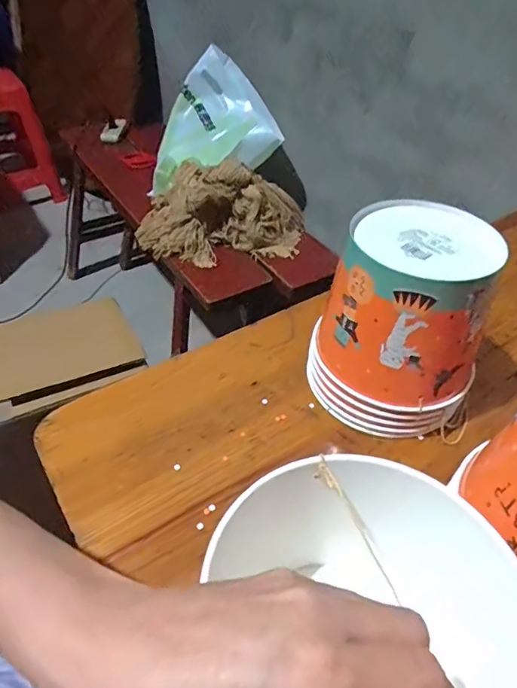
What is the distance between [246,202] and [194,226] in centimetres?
12.1

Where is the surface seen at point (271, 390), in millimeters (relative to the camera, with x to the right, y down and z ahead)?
(14, 50, 509)

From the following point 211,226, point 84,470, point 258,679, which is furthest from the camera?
point 211,226

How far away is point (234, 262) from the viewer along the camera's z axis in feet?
3.273

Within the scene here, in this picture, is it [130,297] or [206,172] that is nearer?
[206,172]

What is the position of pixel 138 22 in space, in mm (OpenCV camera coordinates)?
(-328, -880, 1298)

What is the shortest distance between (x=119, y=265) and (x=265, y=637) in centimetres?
179.4

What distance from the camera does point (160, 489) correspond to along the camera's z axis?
0.423 m

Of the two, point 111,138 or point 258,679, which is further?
point 111,138

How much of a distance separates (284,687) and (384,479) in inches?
6.11

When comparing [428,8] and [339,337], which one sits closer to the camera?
[339,337]

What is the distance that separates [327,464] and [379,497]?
0.039 metres

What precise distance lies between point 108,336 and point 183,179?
1.180ft

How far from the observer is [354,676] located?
0.156m

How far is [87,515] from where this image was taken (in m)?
0.401

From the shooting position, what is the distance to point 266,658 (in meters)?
0.157

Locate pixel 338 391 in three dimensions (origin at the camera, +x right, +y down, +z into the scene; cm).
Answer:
(7.9, 4.7, 47.2)

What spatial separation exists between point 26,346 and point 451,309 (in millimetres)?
791

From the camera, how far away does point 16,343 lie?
91.9 cm

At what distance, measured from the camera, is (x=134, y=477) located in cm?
43.1

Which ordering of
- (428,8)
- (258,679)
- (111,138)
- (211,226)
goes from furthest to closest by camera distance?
(111,138)
(211,226)
(428,8)
(258,679)

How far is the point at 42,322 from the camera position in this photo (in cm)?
95.0

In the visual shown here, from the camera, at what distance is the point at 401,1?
851 millimetres
